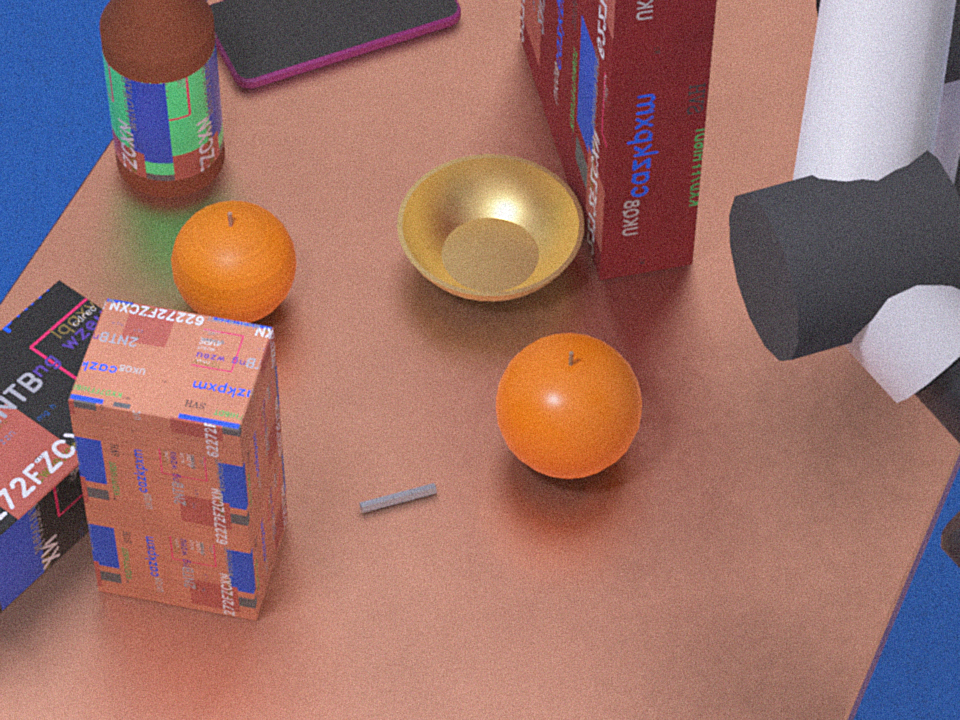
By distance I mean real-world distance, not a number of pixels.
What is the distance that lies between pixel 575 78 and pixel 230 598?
1.202 ft

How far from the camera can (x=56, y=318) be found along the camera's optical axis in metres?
1.74

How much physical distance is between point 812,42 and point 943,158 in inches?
7.59

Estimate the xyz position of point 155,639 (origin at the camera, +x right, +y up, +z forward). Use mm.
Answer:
(-174, -150, 1688)

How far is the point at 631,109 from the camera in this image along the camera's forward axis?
5.680ft

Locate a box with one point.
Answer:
(181, 457)

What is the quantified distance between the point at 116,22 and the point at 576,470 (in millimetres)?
369

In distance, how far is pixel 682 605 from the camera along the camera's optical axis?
170.3 cm

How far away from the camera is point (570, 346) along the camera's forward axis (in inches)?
67.74

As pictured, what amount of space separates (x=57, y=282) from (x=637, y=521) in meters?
0.35

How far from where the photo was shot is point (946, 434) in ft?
5.83

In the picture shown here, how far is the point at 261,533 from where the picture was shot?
1666 mm

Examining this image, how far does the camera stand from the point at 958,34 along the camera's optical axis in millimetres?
1704

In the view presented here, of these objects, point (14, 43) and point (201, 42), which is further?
point (14, 43)

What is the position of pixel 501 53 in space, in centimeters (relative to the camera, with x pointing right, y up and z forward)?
(1.3, 19.0, 195.6)

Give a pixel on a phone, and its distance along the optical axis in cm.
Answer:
[316, 32], 195.5 cm

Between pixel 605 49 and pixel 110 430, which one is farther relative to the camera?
pixel 605 49

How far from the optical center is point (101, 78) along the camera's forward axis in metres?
2.92
